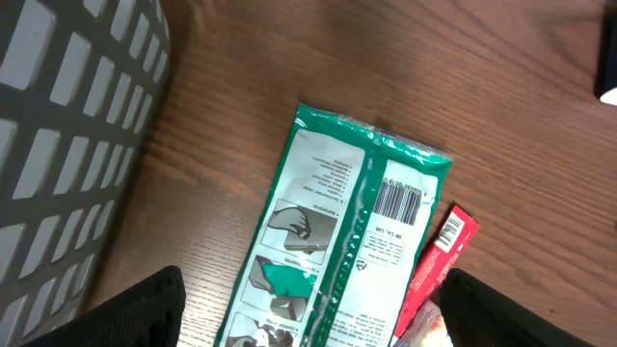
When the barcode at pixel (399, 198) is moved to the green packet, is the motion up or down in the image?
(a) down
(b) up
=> a
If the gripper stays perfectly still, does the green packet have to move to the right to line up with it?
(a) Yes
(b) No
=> b
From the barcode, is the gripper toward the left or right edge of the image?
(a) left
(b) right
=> a
